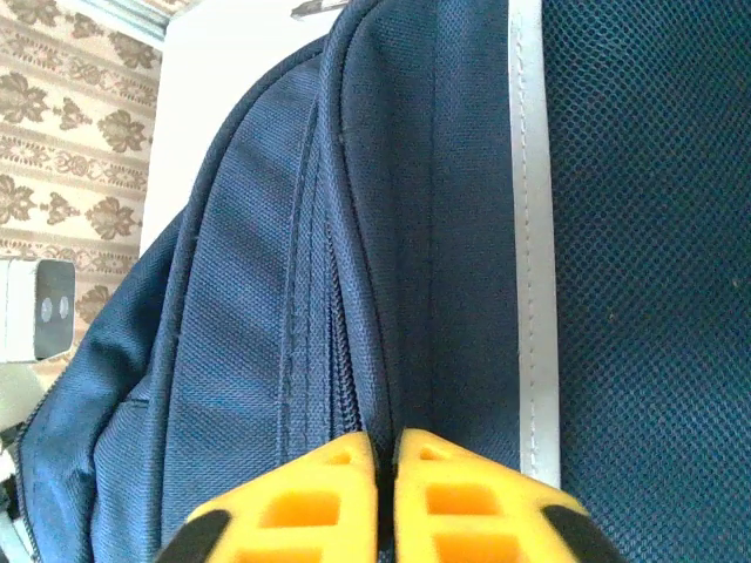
Prompt: Is the navy fabric @ (648, 79)'s pixel x-coordinate greater than half the image width?
Response: Yes

Prompt: If the navy fabric @ (648, 79) were pushed a little toward the left edge of the frame, would it get farther from the centre?
Response: No

